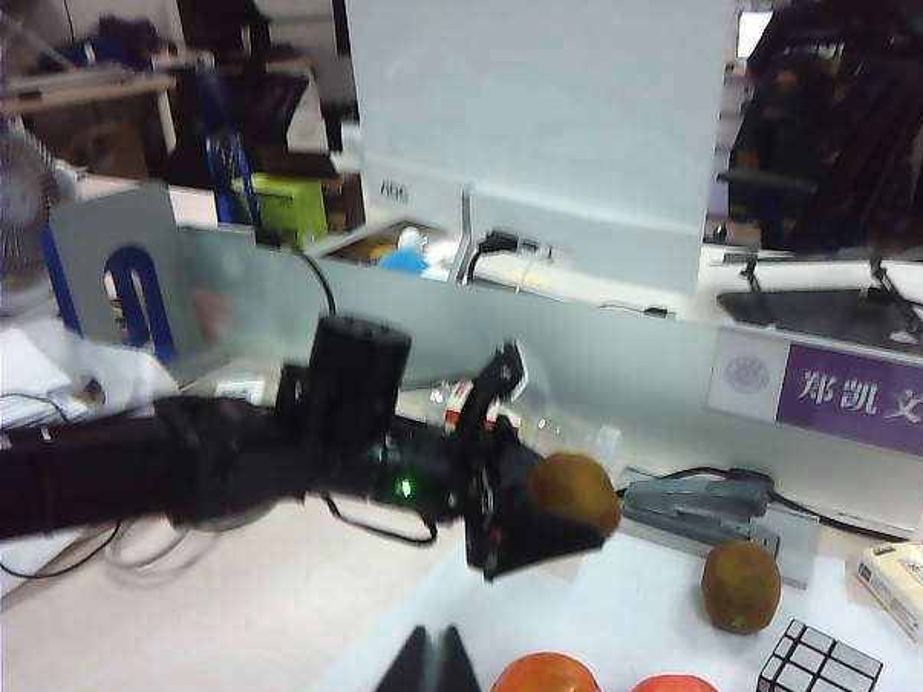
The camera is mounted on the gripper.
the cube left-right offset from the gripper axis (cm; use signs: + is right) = 19.9
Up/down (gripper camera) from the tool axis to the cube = down
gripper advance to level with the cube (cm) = 20.8
